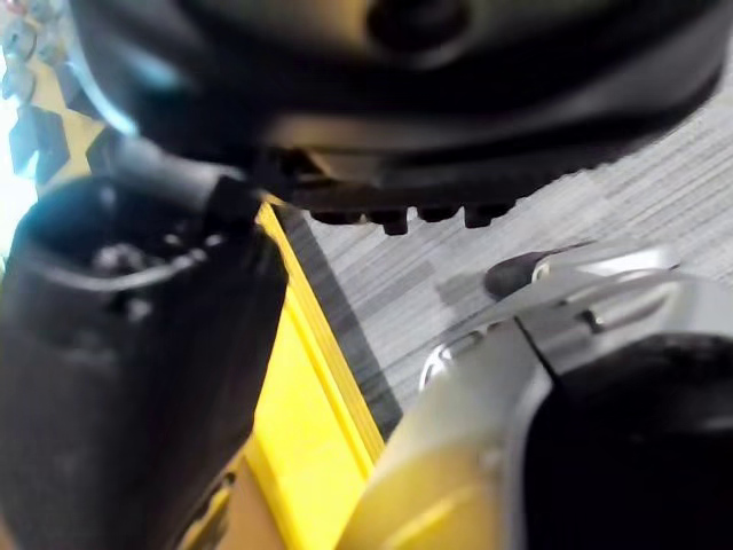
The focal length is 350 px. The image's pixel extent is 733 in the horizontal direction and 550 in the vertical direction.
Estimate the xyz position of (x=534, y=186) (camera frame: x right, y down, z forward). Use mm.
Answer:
(30, -18, 67)

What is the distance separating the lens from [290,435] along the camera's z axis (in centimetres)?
49.5

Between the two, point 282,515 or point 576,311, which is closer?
point 576,311

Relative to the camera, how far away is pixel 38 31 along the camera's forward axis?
2.106ft

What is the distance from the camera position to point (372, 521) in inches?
2.60

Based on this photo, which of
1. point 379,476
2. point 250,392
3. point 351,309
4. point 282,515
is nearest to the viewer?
point 250,392

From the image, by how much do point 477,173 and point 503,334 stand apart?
0.07 metres

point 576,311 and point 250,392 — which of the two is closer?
point 250,392

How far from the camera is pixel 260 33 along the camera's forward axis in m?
0.04

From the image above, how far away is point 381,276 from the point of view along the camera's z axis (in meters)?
0.64

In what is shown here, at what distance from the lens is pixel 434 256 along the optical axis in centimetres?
60.2

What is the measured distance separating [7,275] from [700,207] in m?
0.71

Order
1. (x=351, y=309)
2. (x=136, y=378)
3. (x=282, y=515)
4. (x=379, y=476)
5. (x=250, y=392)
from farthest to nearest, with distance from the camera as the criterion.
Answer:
(x=351, y=309) → (x=282, y=515) → (x=379, y=476) → (x=250, y=392) → (x=136, y=378)

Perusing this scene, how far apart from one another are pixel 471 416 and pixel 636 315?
0.164ft

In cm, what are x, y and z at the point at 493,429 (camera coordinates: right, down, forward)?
(2.3, 2.9, 6.7)

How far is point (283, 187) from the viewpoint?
6.0 cm

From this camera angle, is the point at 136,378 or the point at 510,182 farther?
the point at 510,182

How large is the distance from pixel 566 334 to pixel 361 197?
0.06 meters

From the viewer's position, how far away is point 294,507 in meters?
0.49

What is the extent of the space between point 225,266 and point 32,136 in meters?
0.91

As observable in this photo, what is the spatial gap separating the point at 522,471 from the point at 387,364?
60.1 centimetres

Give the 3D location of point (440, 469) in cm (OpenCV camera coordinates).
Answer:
(1.2, 3.6, 6.6)

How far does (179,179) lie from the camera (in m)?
0.05
